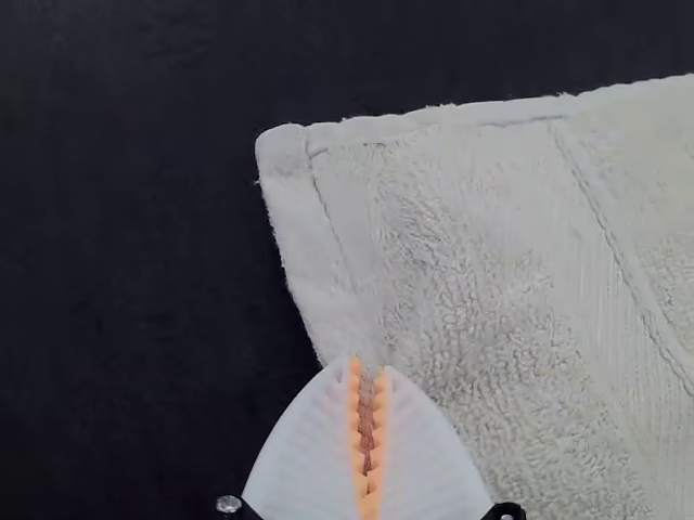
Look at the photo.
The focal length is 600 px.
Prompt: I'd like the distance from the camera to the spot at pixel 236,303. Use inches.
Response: roughly 5 in

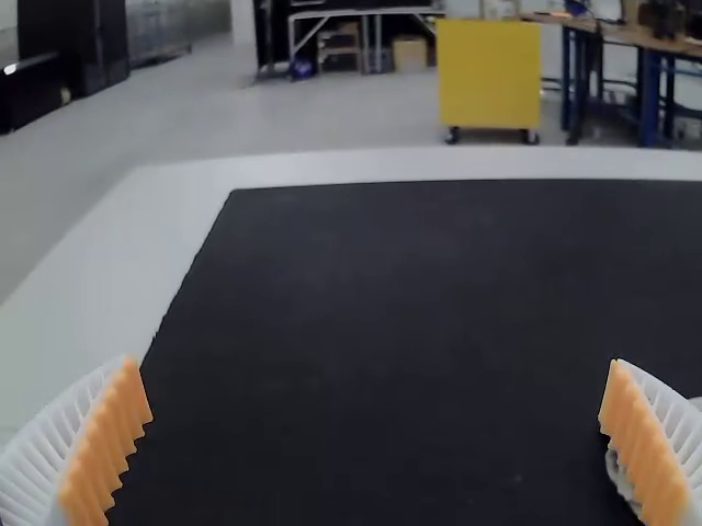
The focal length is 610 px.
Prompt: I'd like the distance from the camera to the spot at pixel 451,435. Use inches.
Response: roughly 16 in

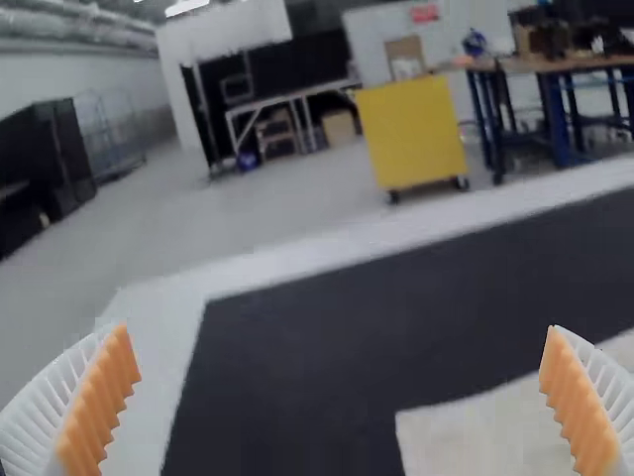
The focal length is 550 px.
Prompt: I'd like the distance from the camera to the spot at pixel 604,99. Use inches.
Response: roughly 196 in

